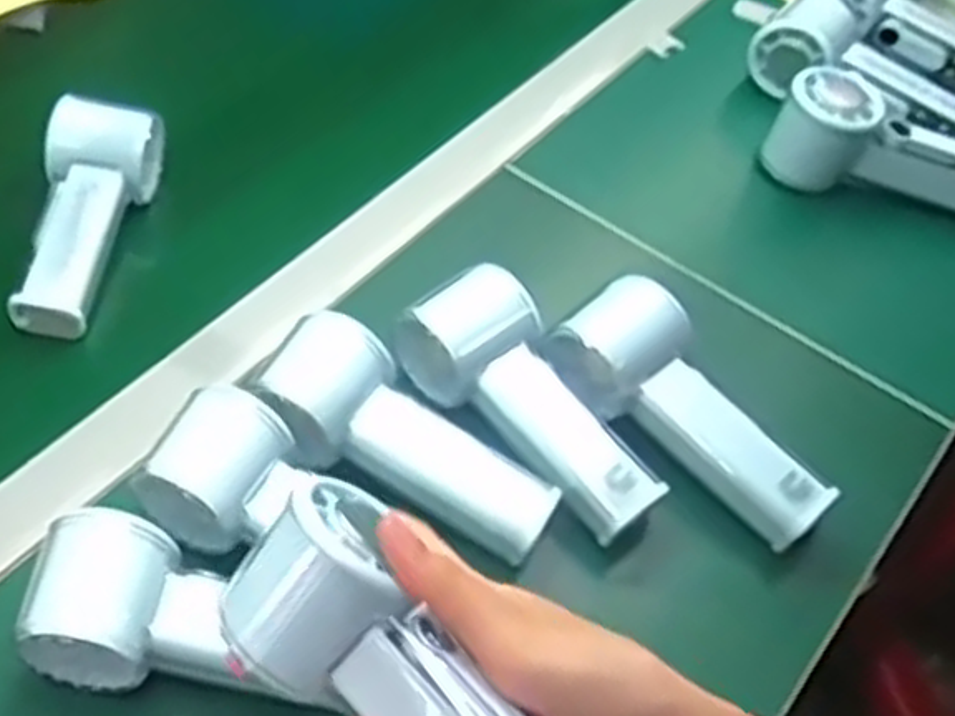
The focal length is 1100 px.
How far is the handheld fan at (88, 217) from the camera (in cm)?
62.4
